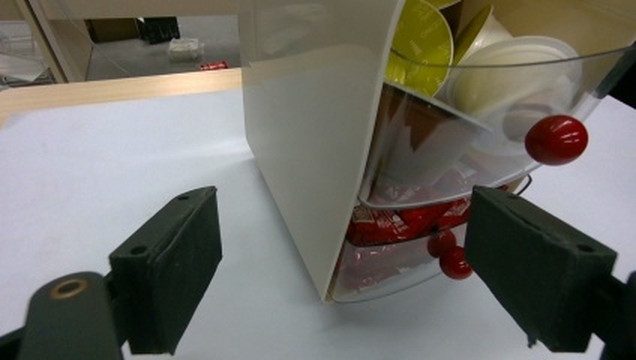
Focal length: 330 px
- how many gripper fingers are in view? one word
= Two
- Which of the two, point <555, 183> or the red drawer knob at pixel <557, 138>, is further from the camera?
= point <555, 183>
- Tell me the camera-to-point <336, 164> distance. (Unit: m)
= 0.125
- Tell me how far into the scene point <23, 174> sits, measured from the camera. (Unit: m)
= 0.254
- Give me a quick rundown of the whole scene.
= A small cabinet with a pale side panel and clear curved-front drawers sits on a white table, between two dark gripper fingers. The top drawer holds cup-like items in white and yellow-green, and there are red packets lower down. Red ball-shaped knobs stick out from the drawer fronts, and a cluttered floor area shows past the table's wooden edge.
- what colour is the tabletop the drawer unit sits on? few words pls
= White, slightly bluish
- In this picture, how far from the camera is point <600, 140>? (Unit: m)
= 0.372
